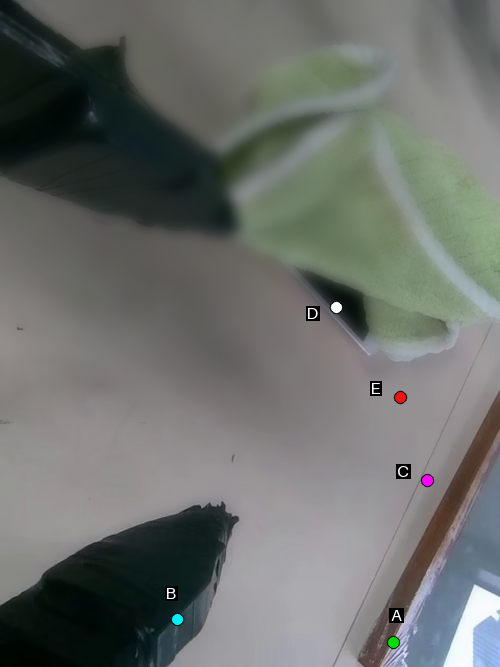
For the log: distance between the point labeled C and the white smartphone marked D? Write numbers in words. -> Sixteen centimetres
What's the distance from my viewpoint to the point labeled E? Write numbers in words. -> Twenty-eight centimetres
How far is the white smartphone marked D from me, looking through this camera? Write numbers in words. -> Twenty-five centimetres
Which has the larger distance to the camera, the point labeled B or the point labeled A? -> The point labeled A
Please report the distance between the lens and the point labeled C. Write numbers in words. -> Thirty centimetres
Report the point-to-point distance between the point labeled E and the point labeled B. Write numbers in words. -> Twenty-five centimetres
